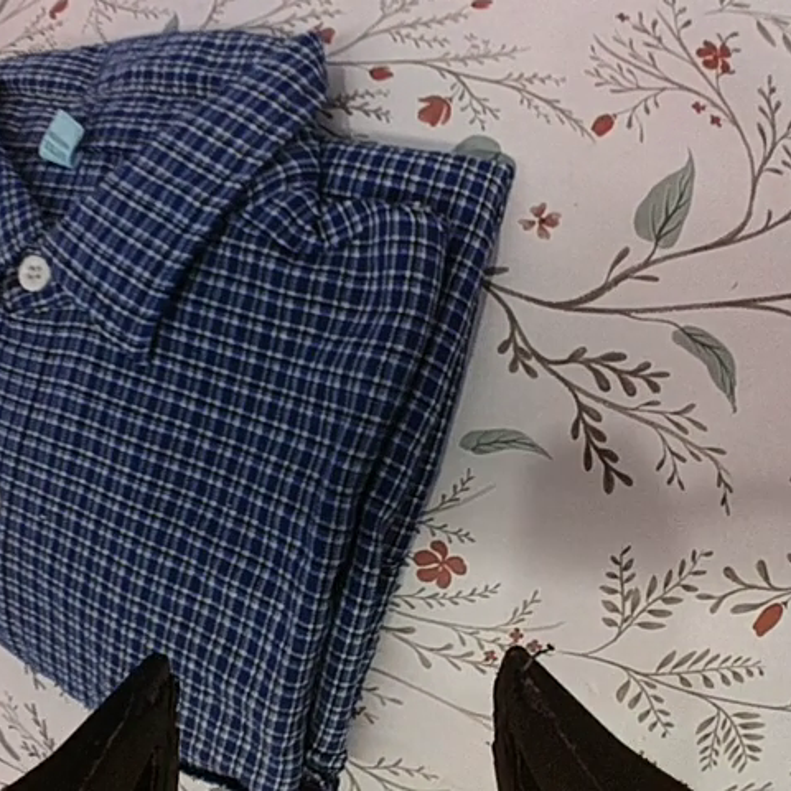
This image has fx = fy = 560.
Counting pixel columns from the left edge, does the shirt near column 165, row 374 come before the middle column? -> yes
Would the test x > width / 2 evaluate to true for the collar? -> no
If a printed copy of the photo were rotated by 180 degrees once, where would the collar be, right or left? -> right
